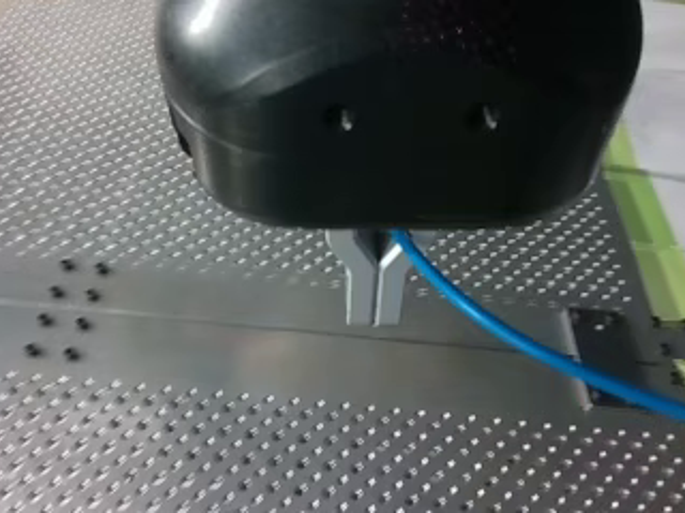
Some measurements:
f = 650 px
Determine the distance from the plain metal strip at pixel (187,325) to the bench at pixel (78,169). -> 22.6 cm
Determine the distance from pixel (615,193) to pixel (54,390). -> 58.5 cm
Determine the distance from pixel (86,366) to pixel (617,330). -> 45.2 cm
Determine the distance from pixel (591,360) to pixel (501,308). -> 8.6 cm
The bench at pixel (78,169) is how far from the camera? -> 64.9 cm
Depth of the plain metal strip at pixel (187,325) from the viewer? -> 54.0 cm
